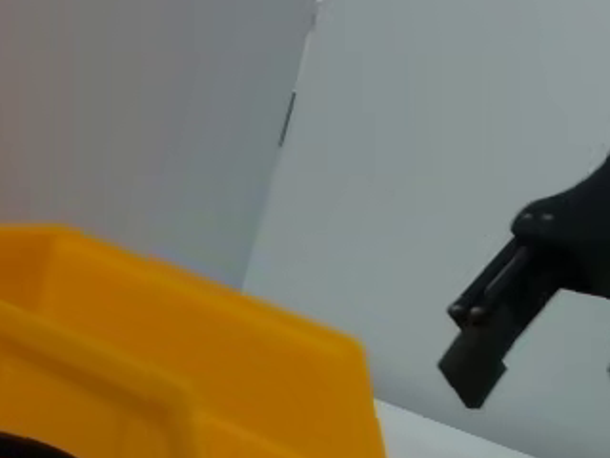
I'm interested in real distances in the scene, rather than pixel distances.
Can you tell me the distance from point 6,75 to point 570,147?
42.5 centimetres

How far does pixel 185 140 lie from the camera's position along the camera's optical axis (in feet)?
2.548

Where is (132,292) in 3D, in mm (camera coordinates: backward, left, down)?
(-576, 84, 32)

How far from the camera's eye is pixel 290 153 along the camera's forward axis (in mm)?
917

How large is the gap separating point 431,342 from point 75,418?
19.06 inches

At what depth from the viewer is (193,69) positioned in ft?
2.477

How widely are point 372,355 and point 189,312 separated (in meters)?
0.362

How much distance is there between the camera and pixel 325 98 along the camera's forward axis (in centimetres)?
90.5

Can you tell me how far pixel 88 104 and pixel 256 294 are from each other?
0.311m

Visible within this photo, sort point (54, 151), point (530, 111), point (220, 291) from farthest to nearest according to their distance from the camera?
point (530, 111)
point (54, 151)
point (220, 291)

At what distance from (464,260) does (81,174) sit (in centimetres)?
32.4

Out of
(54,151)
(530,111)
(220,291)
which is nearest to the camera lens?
(220,291)

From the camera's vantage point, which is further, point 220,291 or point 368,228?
point 368,228

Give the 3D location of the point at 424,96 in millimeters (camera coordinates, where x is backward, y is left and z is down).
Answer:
(-878, -90, -100)

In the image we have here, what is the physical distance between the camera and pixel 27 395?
0.447m

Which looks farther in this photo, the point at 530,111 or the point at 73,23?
the point at 530,111

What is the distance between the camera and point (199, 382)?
558 millimetres

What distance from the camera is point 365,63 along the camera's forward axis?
0.893 meters

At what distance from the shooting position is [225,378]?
1.808ft

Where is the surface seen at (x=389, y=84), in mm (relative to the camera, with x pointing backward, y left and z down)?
(-886, -65, -110)

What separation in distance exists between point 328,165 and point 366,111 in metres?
0.051

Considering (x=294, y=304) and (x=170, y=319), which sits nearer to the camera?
(x=170, y=319)

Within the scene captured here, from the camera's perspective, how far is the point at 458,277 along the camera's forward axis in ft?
2.867
